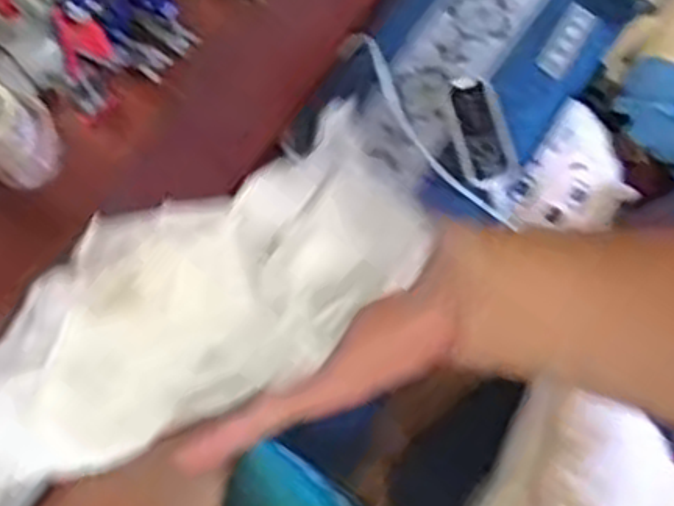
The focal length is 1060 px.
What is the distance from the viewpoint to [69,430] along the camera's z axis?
392 millimetres

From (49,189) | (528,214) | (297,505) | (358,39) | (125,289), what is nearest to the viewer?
(125,289)

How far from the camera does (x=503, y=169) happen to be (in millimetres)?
1063

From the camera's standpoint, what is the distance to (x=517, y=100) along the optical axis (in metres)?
1.100

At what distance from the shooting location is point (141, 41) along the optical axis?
2.613 feet

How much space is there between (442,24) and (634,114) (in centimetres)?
27.8

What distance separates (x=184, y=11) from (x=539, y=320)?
1.584ft

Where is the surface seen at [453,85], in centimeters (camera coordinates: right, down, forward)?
(12.1, -17.5, 110.3)

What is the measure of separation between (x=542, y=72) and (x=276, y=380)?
0.785m

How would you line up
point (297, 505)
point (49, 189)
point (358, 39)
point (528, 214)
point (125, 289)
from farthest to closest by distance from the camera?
point (528, 214) → point (358, 39) → point (297, 505) → point (49, 189) → point (125, 289)

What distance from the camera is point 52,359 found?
15.07 inches

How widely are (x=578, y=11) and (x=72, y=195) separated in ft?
2.012

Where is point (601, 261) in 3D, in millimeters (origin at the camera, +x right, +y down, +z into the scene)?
(104, 3, 416)

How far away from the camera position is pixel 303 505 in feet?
3.171

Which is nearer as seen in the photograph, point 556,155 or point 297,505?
point 297,505

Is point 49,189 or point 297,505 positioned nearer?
point 49,189

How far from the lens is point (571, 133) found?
1233 millimetres

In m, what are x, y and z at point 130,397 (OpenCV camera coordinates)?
(-0.076, 0.053, 0.391)

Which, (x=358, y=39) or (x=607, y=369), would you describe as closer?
(x=607, y=369)

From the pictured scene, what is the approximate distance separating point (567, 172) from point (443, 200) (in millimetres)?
219

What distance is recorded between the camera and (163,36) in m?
0.803

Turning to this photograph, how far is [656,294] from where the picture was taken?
0.409 metres

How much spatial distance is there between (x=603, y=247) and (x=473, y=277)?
0.052 m
